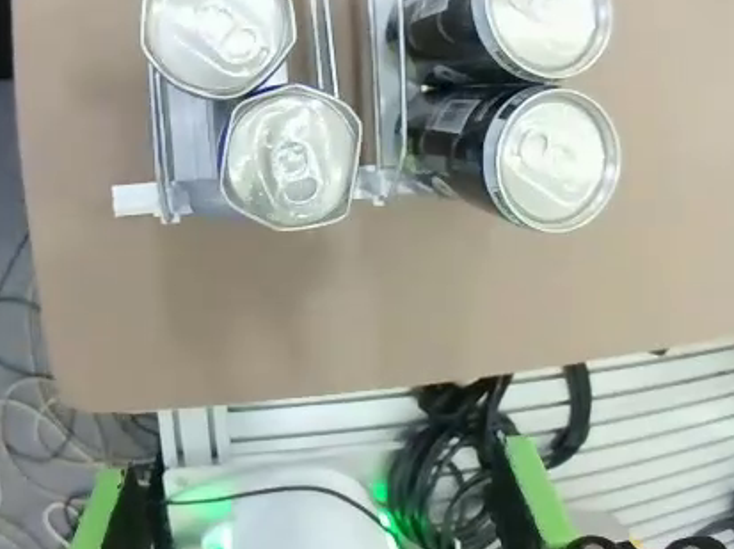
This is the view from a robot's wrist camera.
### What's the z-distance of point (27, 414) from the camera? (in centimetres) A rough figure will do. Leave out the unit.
124

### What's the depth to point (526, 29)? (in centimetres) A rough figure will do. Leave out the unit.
22

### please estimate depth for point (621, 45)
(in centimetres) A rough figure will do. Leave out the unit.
39

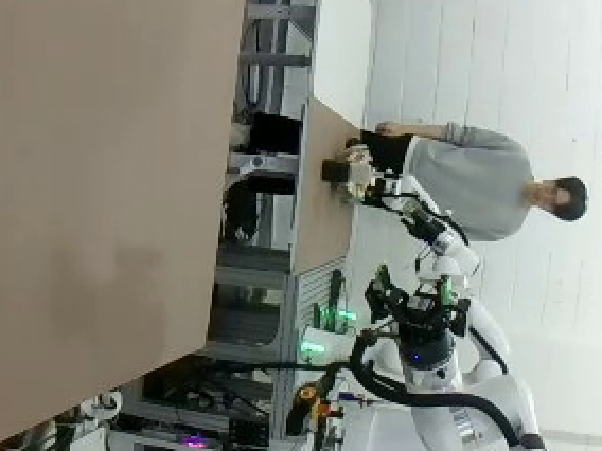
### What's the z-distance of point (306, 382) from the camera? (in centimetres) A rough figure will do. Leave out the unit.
299

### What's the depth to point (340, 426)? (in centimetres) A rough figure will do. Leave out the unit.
355

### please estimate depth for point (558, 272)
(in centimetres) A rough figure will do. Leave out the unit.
412

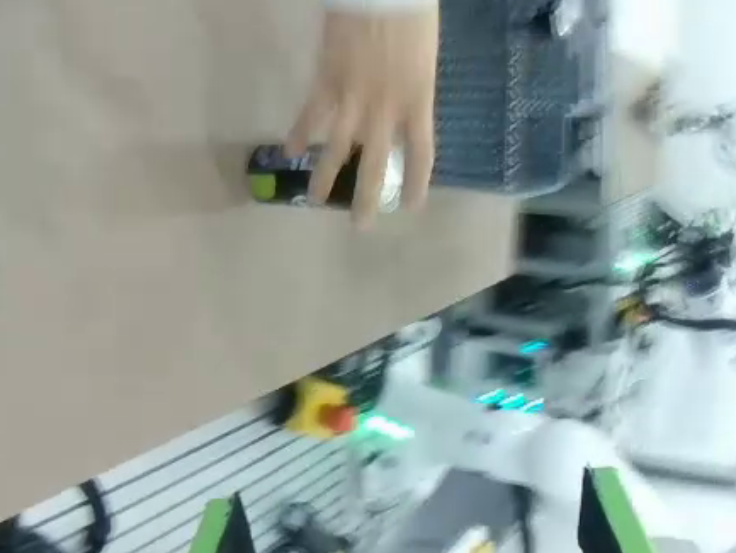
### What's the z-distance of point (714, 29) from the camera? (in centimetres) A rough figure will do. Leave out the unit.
337

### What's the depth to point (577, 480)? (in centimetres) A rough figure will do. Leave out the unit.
75

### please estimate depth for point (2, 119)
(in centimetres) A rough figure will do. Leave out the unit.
35

